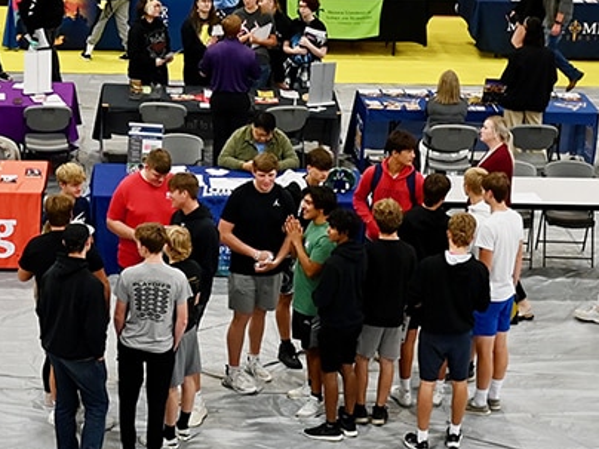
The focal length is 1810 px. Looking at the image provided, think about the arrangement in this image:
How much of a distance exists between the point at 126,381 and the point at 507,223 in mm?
2090

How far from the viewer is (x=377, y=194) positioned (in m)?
10.4

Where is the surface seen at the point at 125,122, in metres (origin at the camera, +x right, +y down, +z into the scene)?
(-1.34, -0.79, 13.80)

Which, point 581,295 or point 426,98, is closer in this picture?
point 581,295

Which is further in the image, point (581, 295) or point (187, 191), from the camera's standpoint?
point (581, 295)

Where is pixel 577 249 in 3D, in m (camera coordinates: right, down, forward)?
(1.93, 0.17, 12.79)

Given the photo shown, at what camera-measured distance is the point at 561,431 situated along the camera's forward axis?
9.82 metres

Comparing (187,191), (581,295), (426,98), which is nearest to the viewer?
(187,191)

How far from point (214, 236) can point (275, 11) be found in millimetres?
5287

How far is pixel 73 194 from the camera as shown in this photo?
371 inches

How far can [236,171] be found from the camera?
11915 millimetres

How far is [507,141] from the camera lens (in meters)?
11.0

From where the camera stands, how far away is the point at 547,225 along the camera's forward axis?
13.3 meters

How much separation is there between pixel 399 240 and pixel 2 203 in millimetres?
3491

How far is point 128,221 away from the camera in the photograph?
9.80 meters

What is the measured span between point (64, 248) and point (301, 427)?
6.49 ft

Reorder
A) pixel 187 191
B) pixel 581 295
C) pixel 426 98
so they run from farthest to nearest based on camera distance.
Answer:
pixel 426 98 > pixel 581 295 > pixel 187 191

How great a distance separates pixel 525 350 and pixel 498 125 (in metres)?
1.35

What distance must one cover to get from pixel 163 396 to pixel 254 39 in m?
5.68

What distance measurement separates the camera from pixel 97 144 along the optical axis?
14.5m

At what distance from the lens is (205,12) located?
1427 cm

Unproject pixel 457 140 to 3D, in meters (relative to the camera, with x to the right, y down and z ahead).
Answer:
(1.13, -0.61, 13.17)
